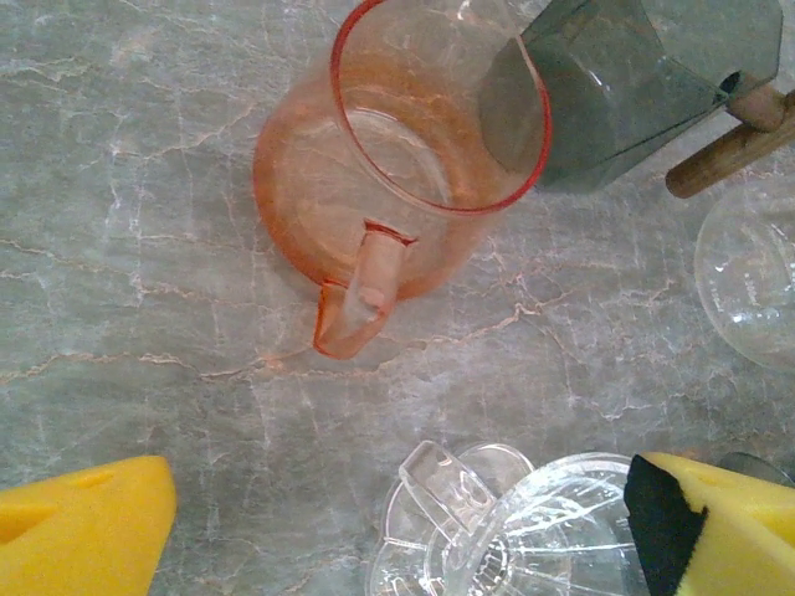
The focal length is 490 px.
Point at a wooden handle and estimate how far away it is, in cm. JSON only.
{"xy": [743, 143], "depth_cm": 23.2}
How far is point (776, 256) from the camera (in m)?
0.321
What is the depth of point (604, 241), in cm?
27.3
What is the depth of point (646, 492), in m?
0.086
